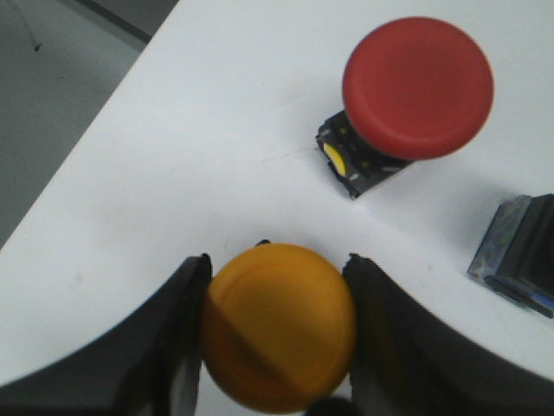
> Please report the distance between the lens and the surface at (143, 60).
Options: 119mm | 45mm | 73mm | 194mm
194mm
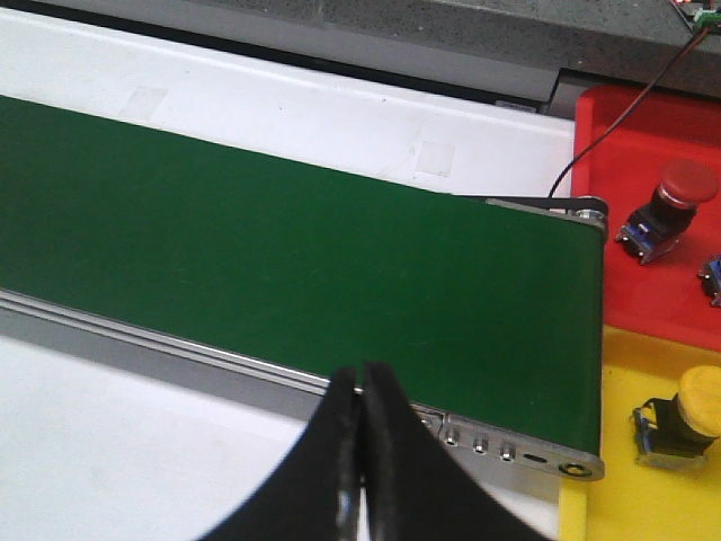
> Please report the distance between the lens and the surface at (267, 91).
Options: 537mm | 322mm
537mm
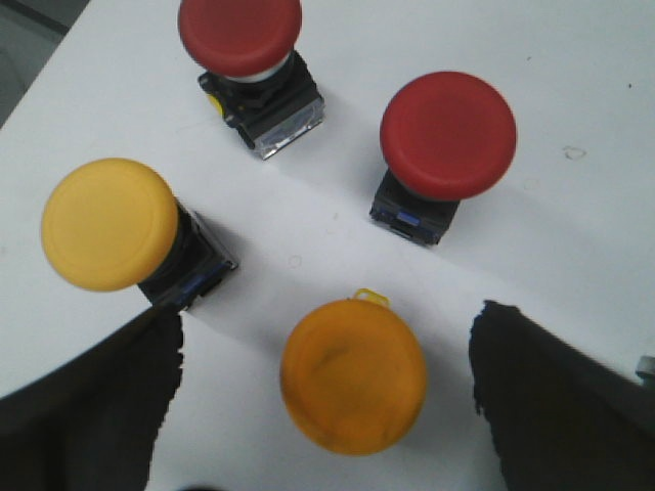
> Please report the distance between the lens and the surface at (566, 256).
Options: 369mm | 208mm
208mm
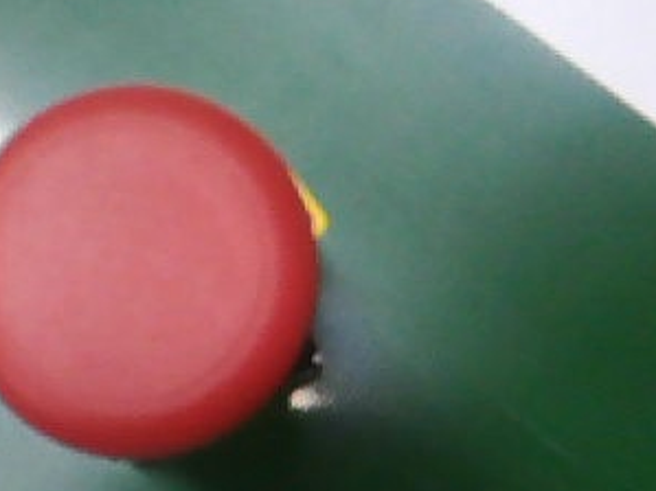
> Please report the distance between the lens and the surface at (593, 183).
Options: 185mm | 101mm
185mm
